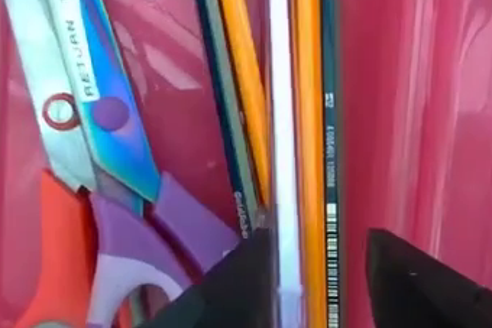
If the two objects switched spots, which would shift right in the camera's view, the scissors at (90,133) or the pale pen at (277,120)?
the scissors
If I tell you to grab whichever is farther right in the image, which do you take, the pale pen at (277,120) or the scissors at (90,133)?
the pale pen
